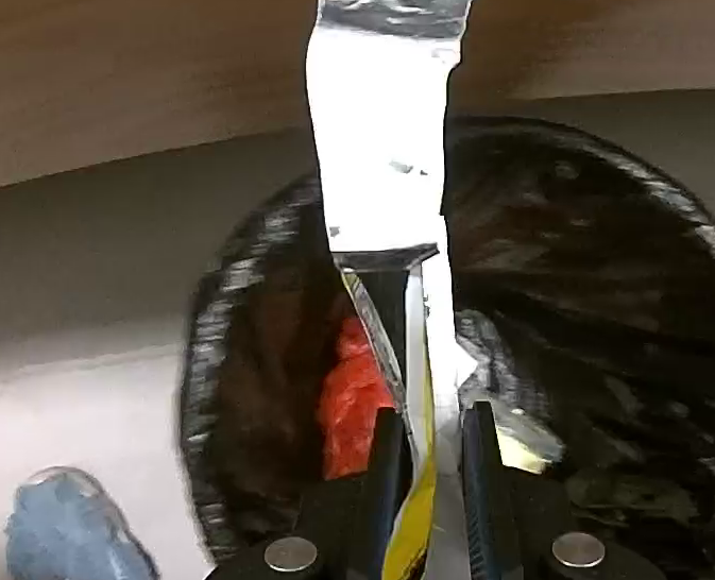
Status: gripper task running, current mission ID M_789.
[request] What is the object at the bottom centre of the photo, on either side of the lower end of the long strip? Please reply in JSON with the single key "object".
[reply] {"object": "robot gripper"}
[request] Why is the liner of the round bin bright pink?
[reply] The liner is black, not pink.
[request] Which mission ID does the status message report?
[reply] M_789
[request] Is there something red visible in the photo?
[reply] Yes, a crumpled red item is visible.
[request] Now determine: the black-lined trash bin at (646, 259) or the point at (353, 406), which is farther from the camera? Return JSON.
[reply] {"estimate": "point at (353, 406)"}
